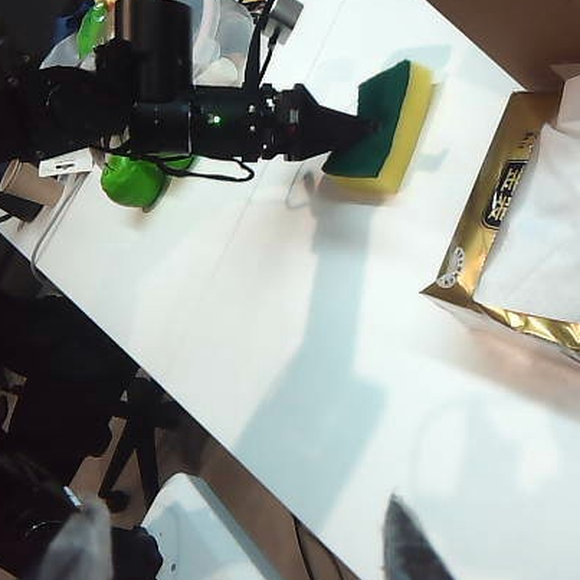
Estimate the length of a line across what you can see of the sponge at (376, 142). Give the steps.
Real size ~ 11.1 cm
Opposite edges: (355, 189), (413, 62)
Size in the image = sqrt((413 - 355)**2 + (189 - 62)**2) = 140 px
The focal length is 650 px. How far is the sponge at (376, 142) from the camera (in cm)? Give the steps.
Distance from the camera = focal length * real size / size in the image = 650 * 11.1 / 140 = 51.5 cm
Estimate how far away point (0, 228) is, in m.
1.666
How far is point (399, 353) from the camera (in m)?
0.449
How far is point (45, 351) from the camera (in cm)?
178.8
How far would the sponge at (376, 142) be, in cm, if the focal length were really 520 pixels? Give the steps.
Distance from the camera = focal length * real size / size in the image = 520 * 11.1 / 140 = 41.2 cm
